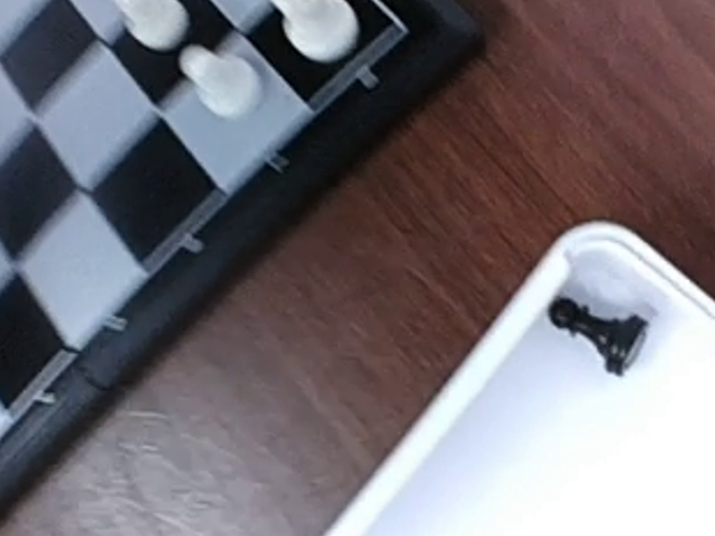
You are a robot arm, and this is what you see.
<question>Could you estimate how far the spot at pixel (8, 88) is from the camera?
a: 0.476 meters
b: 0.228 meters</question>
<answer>b</answer>
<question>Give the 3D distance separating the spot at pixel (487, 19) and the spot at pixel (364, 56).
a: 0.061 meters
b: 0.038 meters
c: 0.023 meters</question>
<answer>b</answer>
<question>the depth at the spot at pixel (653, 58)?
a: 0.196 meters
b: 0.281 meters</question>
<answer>a</answer>
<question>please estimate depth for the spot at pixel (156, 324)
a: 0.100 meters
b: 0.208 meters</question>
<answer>b</answer>
